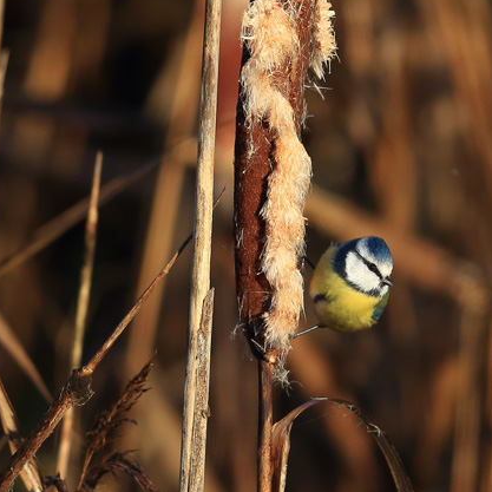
For a two-finger grasp, how wide is the blue tit, in cm? No need to be exact. Answer: 4
How far is the brown seed head husk @ (276, 138) from where the picture was taken, in cm? No need to be exact. Answer: 63
